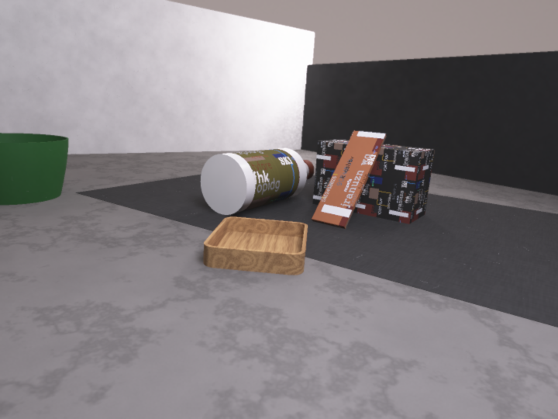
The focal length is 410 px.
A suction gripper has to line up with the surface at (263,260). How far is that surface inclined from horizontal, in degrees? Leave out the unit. 90
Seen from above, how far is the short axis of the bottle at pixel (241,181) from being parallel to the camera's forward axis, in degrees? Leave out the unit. 56
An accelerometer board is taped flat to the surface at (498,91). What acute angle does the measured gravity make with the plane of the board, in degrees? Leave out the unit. 0
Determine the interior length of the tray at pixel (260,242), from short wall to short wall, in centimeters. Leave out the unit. 8.5
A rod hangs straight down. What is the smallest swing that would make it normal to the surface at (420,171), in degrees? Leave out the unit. 89
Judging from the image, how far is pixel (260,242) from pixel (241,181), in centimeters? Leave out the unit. 9.8
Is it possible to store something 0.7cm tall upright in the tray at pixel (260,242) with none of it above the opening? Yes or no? Yes
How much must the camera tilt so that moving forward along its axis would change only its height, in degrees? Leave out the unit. 76
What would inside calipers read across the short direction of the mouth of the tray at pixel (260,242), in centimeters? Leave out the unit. 7.4
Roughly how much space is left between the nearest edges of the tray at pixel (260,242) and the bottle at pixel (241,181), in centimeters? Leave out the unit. 5.1
